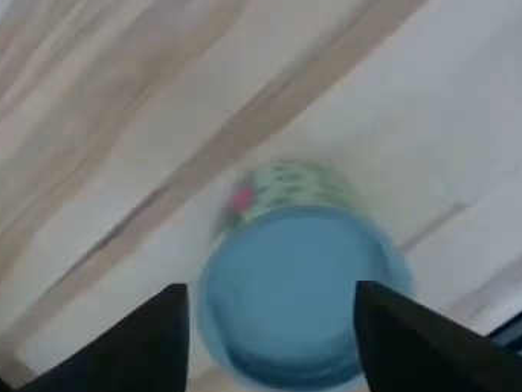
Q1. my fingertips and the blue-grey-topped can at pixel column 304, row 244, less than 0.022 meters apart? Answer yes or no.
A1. no

